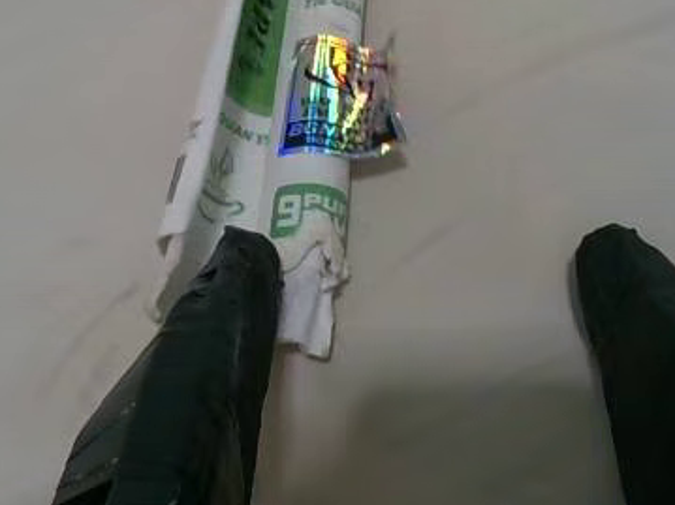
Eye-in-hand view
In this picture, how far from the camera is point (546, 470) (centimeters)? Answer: Looks like 9.8 centimeters.
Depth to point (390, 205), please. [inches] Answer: Roughly 4.6 inches.
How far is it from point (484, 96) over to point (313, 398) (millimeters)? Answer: It comes to 54 millimeters.
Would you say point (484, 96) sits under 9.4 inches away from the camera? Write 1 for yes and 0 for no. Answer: 1
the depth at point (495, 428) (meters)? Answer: Point (495, 428) sits about 0.102 meters away.
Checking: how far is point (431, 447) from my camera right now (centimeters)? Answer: About 10.3 centimeters.
